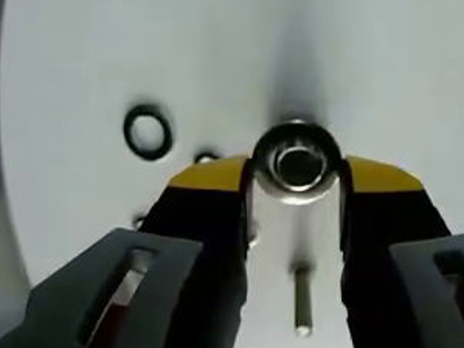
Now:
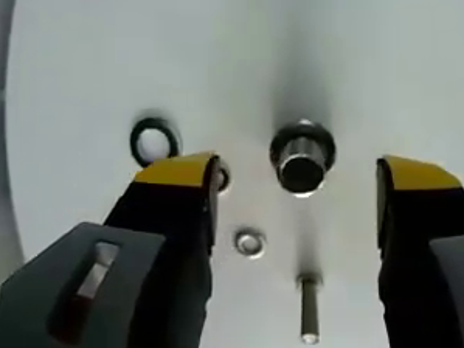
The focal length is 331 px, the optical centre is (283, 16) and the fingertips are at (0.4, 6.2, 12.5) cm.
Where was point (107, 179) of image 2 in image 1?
[102, 169]
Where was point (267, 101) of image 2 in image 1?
[261, 92]
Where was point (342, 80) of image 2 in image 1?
[338, 72]
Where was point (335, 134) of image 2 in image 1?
[332, 129]
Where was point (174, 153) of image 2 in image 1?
[168, 140]
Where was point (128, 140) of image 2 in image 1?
[120, 127]
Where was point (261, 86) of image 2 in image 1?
[255, 75]
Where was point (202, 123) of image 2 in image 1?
[195, 112]
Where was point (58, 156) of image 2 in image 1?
[53, 145]
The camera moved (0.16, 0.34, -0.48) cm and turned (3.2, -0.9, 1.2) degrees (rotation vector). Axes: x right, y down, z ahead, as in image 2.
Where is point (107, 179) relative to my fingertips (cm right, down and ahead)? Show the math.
In image 1: (102, 169)
Lens distortion: too large to triangulate
Depth by eye ≈ 17.5 cm
Right of the camera ≈ -11.5 cm
Down from the camera ≈ 10.7 cm
Offset = (right, down, depth) − fingertips = (-11.5, 10.7, 17.5) − (0.4, 6.2, 12.5) = (-11.9, 4.5, 5.0) cm
Between the fingers? no
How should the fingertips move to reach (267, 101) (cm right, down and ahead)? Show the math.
In image 1: (261, 92)
Lens distortion: too large to triangulate
Depth by eye ≈ 18.3 cm
Right of the camera = (x − centre x) × depth / focal length = (267 − 283) × 18.3 / 331 = -0.9 cm
Down from the camera = (y − centre y) × depth / focal length = (101 − 16) × 18.3 / 331 = 4.7 cm
Offset = (right, down, depth) − fingertips = (-0.9, 4.7, 18.3) − (0.4, 6.2, 12.5) = (-1.3, -1.5, 5.8) cm
Between the fingers? no
